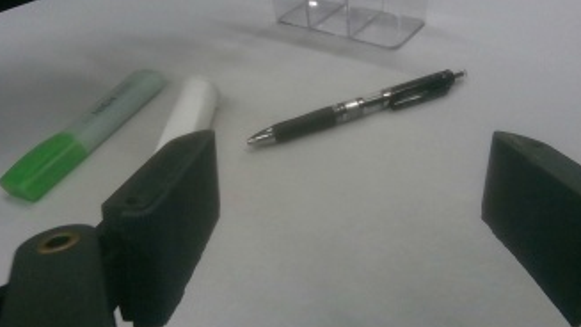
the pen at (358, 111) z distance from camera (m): 0.24
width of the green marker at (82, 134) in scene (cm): 2
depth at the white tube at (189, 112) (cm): 23
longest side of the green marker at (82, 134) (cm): 12
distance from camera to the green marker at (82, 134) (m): 0.24
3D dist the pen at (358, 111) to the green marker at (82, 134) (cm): 17
